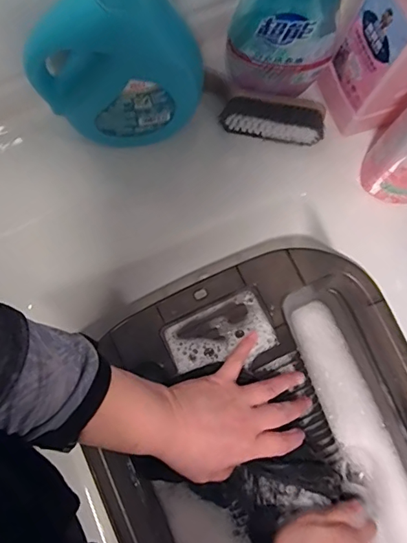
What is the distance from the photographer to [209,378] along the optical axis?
0.457m

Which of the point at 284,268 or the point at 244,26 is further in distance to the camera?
the point at 284,268

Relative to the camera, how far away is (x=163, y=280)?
1.713 feet

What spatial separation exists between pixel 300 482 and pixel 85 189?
37.4 cm

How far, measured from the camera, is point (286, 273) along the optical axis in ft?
1.604

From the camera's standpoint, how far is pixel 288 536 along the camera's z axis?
0.463 m

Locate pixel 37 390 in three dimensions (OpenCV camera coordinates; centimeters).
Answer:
(-11.6, 8.3, 32.6)

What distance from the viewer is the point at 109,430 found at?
374 millimetres

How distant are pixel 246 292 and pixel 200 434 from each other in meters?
0.151

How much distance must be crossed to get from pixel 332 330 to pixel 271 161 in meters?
0.203

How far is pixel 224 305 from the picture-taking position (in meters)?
0.495

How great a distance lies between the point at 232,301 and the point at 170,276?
0.077 meters

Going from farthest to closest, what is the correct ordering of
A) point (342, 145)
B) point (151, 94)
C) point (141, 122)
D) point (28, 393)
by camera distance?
point (342, 145), point (141, 122), point (151, 94), point (28, 393)

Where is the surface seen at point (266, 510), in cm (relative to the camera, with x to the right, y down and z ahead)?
(6.4, 24.6, 49.2)

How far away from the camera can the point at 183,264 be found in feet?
1.704

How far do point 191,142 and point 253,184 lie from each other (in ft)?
0.274

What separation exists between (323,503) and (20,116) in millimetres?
525

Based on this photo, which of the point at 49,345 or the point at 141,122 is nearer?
the point at 49,345

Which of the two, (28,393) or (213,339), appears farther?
(213,339)

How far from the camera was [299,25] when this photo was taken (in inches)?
15.75

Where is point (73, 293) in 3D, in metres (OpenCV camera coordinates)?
(-0.137, 0.023, 0.490)

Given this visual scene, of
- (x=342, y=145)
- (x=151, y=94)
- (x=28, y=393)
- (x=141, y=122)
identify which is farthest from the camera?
(x=342, y=145)

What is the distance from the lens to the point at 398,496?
528 mm
